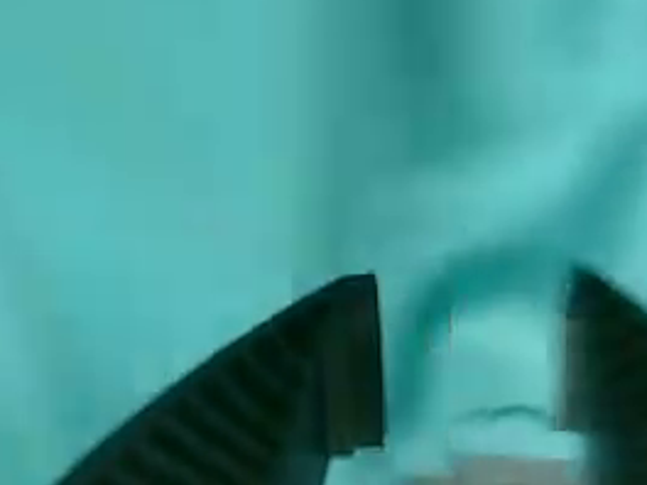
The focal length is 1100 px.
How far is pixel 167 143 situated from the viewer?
0.154 meters

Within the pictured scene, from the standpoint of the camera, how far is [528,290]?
0.158 metres

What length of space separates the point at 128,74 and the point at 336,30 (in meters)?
0.029

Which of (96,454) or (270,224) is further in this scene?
(270,224)

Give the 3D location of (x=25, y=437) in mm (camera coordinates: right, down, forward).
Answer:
(-45, 29, 181)

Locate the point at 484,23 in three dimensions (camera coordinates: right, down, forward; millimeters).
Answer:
(21, -28, 140)

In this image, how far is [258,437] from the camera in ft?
0.350

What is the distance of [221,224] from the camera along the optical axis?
0.521 ft

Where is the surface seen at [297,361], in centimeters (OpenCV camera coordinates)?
(-0.3, 1.2, 11.7)

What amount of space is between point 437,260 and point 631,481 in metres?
0.068

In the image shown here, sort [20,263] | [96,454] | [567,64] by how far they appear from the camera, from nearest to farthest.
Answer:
[96,454]
[567,64]
[20,263]

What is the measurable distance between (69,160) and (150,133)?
0.040 ft

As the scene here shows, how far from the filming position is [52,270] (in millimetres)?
165

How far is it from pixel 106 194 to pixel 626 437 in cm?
8.6

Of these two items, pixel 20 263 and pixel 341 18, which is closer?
pixel 341 18

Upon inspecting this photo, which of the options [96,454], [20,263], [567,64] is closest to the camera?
[96,454]

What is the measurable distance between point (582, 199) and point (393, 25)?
36 millimetres

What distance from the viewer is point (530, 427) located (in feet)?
0.556

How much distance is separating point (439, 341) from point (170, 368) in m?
0.040

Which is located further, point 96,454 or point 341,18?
point 341,18

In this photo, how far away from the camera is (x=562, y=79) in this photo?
143 millimetres

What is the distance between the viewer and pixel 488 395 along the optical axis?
0.168 meters

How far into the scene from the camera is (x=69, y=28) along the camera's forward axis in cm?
14.7
